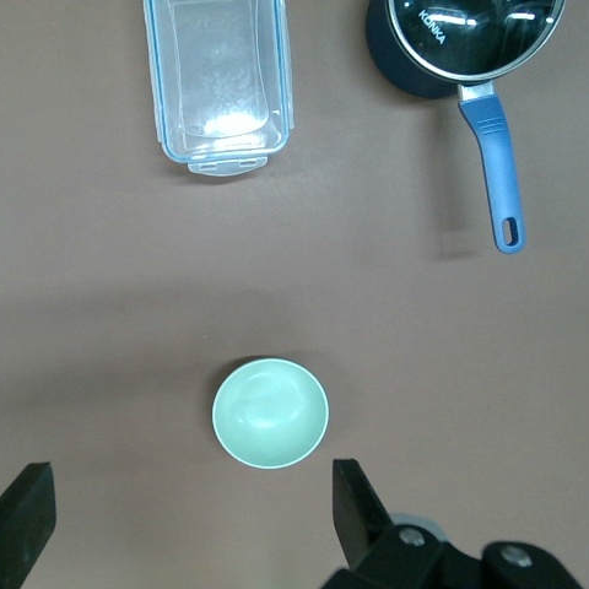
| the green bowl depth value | 23.4 inches. |
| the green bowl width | 5.4 inches. |
